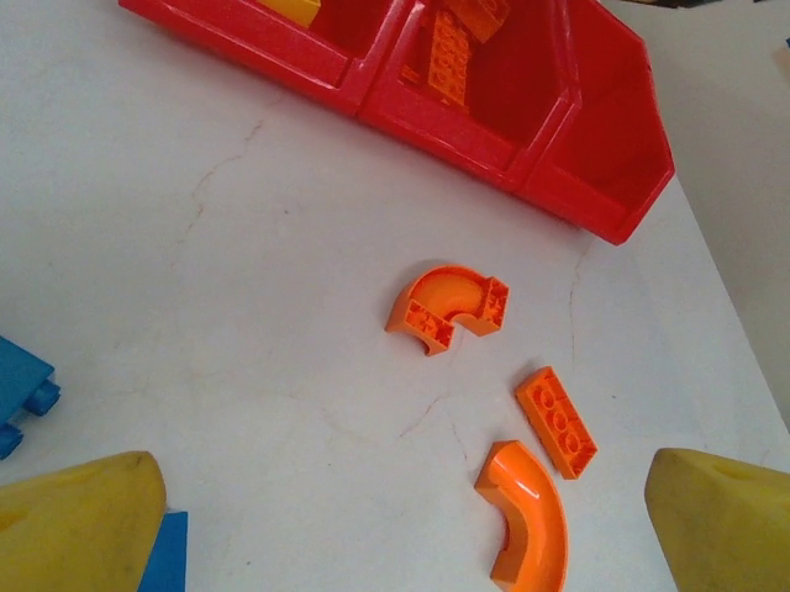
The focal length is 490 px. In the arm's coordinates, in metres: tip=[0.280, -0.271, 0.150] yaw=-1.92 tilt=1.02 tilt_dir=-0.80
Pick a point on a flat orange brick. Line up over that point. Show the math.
Flat orange brick: at (556, 421)
Where the gripper would land: (213, 495)
Error right in the image ≈ 0.197 m
Error up in the image ≈ 0.045 m
Image right, in the arm's axes = (cos(yaw), sin(yaw)) = (cos(-1.92), sin(-1.92)) = (-0.342, -0.940)
Image up, in the arm's axes = (-sin(yaw), cos(yaw)) = (0.940, -0.342)
Move = error right × image right + error up × image up = 0.197 × (-0.342, -0.940) + 0.045 × (0.940, -0.342) = (-0.025, -0.201) m
New position = tip + move = (0.280, -0.271) + (-0.025, -0.201) = (0.255, -0.472) m
Distance to move = √((-0.025)² + (-0.201)²) = 0.203 m
Lined up to begin with (within 0.02 m)? 0.203 ≥ 0.02, so no
